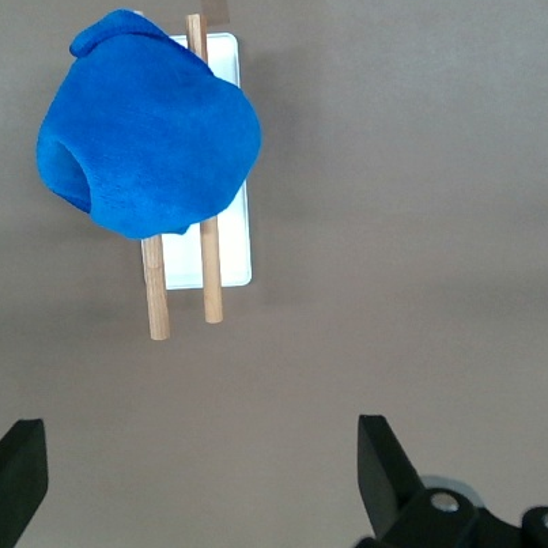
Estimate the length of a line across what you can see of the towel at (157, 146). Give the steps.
True size ~ 14.4 cm
Edge pixels: (64, 79), (233, 201)
Apparent size = sqrt((233 - 64)**2 + (201 - 79)**2) = 208 px
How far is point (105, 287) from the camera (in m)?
0.531
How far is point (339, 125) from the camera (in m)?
0.502
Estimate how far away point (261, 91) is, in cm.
49.7
